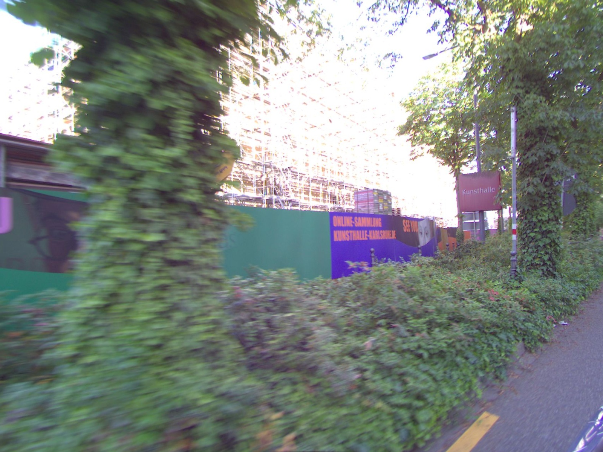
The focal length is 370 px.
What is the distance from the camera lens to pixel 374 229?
31.5 feet

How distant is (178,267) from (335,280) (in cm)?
389

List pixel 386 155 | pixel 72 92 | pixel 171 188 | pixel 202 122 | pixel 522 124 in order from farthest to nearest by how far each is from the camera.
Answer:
pixel 386 155 > pixel 522 124 > pixel 202 122 > pixel 171 188 > pixel 72 92

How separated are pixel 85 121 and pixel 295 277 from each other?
5033 millimetres

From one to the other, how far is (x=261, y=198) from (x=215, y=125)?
2106 centimetres

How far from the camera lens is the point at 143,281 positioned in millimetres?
4984

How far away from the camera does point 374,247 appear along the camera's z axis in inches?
325

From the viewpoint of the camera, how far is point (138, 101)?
75.1 inches

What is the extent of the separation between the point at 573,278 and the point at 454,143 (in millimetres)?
11751

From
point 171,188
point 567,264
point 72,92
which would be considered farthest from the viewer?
point 567,264

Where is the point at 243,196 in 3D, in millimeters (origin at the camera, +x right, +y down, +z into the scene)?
(-3379, -1672, 22086)

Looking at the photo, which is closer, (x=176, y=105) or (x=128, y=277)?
(x=176, y=105)

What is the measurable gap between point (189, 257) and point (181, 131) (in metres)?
3.62

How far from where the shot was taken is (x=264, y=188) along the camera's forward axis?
26.5 metres

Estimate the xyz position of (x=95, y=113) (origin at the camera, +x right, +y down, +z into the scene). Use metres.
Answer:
(-1.09, -0.57, 2.00)

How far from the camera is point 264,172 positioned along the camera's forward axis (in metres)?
21.9

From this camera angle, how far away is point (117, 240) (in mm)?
1948

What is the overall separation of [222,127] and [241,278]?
4150 mm

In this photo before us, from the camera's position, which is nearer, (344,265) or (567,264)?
(344,265)

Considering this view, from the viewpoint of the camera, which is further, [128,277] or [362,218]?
[362,218]

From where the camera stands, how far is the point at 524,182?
770 centimetres

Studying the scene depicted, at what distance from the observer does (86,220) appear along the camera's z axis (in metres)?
1.91

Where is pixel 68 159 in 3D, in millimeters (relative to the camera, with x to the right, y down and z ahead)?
(-1192, -327, 1952)
